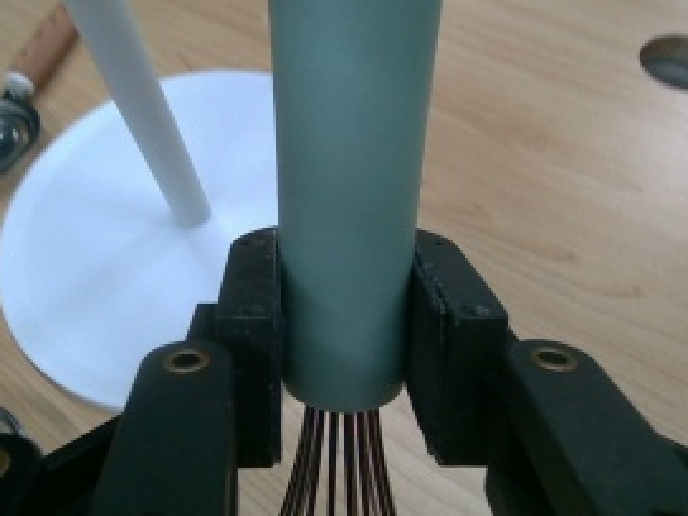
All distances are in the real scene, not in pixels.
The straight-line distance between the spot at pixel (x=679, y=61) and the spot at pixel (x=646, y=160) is 8.4 cm.
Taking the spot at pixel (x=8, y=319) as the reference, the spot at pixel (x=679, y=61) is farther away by 8.7 cm.
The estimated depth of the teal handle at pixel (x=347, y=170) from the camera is 7.7 cm.
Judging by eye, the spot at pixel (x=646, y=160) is 30.4 cm from the camera.
